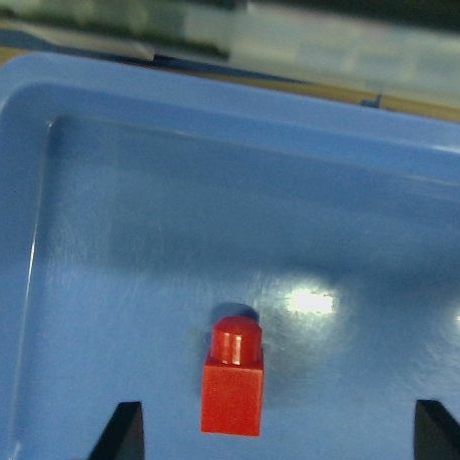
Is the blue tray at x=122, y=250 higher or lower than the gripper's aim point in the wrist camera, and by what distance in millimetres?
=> up by 43
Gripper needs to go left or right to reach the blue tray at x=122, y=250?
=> left
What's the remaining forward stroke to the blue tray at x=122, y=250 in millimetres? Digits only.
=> 104
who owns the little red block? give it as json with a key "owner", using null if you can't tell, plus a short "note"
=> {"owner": null, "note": "can't tell who owns it from a photo"}
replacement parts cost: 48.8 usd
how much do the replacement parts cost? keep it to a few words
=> 48.8 usd
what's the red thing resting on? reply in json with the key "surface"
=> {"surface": "the inside of a blue tray"}
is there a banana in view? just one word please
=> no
